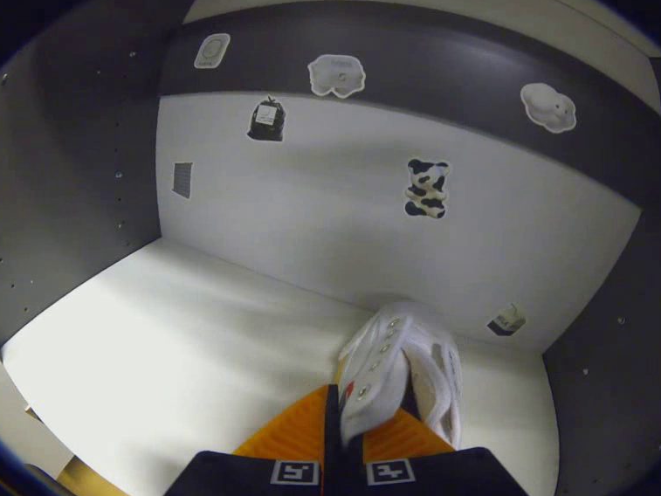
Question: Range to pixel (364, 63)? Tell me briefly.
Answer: Roughly 16.1 cm.

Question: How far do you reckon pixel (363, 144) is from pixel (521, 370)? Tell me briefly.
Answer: Straight line: 28.3 cm.

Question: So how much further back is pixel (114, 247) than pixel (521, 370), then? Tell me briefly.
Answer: Roughly 3.8 cm farther from the camera.

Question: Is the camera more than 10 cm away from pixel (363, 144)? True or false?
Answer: True.

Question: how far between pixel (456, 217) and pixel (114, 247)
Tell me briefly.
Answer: Somewhere around 34.3 cm.

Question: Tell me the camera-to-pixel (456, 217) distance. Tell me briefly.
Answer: 19.4 cm or so.

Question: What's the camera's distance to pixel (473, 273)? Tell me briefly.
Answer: I'd estimate 20.9 cm.

